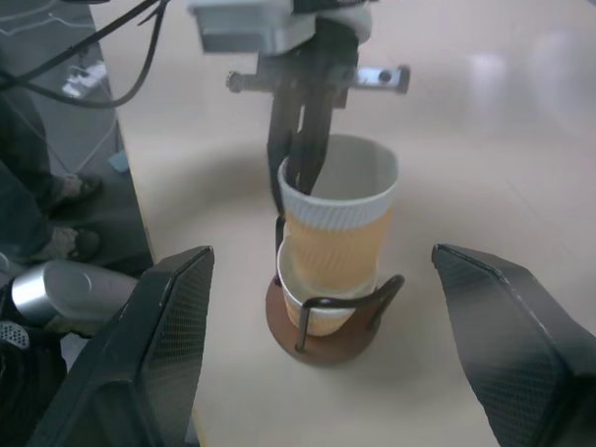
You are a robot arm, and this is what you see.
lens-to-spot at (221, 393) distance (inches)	11.9
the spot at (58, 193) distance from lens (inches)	41.6
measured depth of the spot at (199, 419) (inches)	11.6
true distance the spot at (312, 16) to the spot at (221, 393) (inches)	10.6
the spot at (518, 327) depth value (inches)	2.7
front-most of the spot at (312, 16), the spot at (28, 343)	spot at (312, 16)
